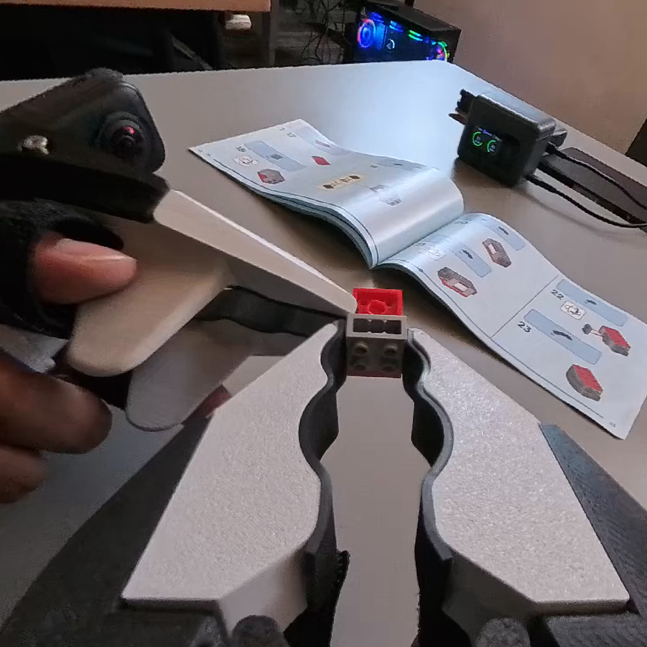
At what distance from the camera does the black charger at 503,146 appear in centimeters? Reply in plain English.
The camera sees the black charger at 503,146 at a depth of 45.9 centimeters.
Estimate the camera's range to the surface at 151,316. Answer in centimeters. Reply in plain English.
Along the camera's viewing axis, the surface at 151,316 is 14.5 centimeters out.
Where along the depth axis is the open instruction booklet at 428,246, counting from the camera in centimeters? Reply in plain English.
The open instruction booklet at 428,246 appears at a camera distance of 34.0 centimeters.
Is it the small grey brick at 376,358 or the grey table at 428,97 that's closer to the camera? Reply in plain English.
Of the two, the small grey brick at 376,358 and the grey table at 428,97, the one nearest the camera is the small grey brick.
